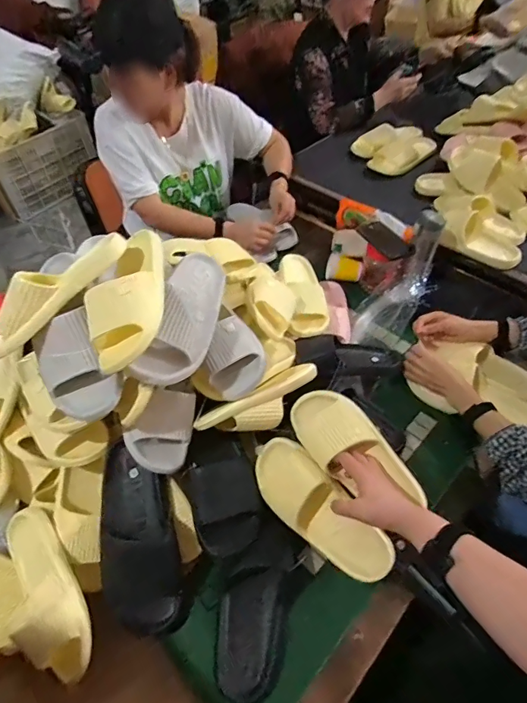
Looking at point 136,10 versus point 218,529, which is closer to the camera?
point 218,529

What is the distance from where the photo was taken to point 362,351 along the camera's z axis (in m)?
0.966

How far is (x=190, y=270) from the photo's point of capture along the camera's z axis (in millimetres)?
747

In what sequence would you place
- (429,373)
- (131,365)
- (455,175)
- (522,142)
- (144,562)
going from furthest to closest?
(522,142)
(455,175)
(429,373)
(144,562)
(131,365)

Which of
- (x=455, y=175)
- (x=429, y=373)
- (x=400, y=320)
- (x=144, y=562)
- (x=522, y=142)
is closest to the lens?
(x=144, y=562)

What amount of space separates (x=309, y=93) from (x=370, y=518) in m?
1.712

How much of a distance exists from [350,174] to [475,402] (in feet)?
3.218

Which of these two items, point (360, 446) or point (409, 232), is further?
point (409, 232)

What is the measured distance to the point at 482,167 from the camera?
1267 mm

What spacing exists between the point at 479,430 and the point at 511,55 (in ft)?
5.720

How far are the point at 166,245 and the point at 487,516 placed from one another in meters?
0.990

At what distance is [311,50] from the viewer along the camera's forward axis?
1634mm

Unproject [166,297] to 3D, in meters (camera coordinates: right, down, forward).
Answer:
(-0.138, -0.077, 0.603)

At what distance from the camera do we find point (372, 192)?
1.481m

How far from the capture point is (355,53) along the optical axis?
62.94 inches

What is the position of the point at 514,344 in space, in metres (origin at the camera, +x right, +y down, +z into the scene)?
(0.593, -0.016, 1.003)

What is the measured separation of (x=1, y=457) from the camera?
767 mm

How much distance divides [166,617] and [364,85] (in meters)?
1.796

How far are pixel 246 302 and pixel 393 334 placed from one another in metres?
0.430

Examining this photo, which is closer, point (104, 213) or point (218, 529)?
point (218, 529)

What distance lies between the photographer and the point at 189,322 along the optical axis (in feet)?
2.057

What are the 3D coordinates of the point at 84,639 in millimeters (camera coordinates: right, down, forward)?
(-252, 403, 594)

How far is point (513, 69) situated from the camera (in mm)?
1783
